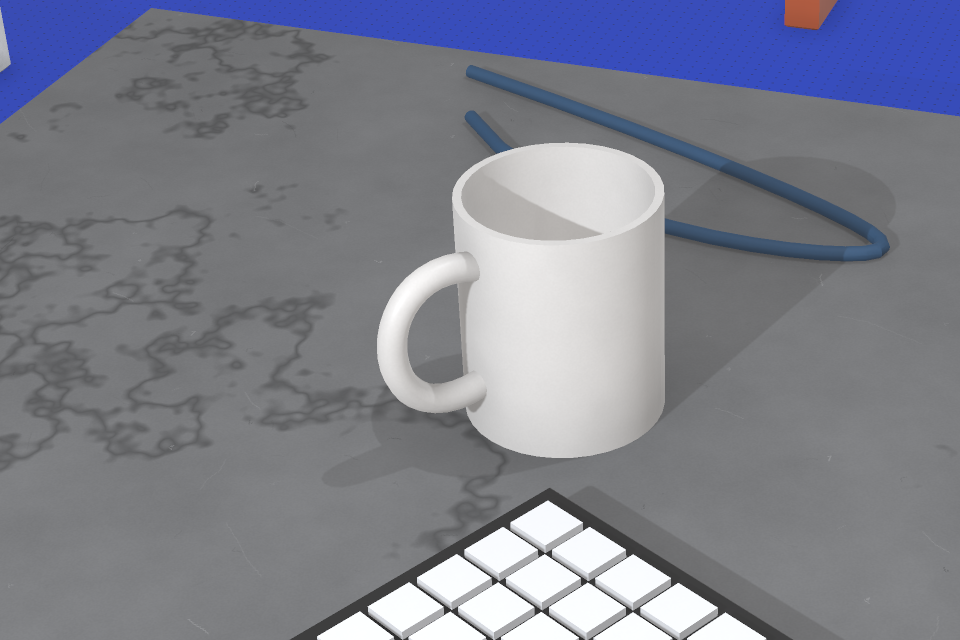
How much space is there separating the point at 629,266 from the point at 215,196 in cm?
25.9

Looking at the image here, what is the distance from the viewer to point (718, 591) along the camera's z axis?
639 millimetres

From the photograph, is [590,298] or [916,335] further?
[916,335]

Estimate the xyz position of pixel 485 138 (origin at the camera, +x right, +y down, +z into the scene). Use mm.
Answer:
(2, -78, 894)

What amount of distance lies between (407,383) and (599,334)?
0.065m

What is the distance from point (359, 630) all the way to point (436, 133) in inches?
13.76

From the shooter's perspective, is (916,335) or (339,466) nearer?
(339,466)

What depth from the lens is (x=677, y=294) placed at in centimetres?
78.6

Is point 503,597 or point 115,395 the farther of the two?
point 115,395

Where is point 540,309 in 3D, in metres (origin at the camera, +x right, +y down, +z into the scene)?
(0.020, -0.003, 0.670)

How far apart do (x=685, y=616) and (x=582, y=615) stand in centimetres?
3.0

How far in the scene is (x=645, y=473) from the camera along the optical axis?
69.2 cm

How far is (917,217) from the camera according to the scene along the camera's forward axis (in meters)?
0.826

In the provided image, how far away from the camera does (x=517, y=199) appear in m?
0.721

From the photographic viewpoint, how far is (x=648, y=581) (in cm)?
61.8

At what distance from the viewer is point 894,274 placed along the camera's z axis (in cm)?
79.1

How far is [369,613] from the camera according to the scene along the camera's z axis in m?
0.615

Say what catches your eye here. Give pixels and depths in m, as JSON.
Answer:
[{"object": "mug", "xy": [547, 302], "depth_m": 0.668}]
